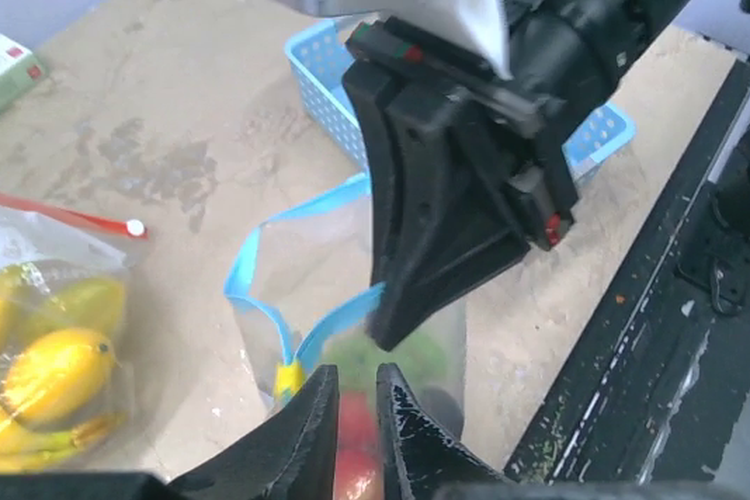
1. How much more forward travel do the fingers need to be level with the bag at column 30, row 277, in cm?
About 18.5 cm
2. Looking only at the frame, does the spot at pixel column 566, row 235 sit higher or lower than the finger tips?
Higher
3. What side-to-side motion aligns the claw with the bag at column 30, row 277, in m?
0.248 m to the left
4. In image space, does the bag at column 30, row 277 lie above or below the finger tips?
Above
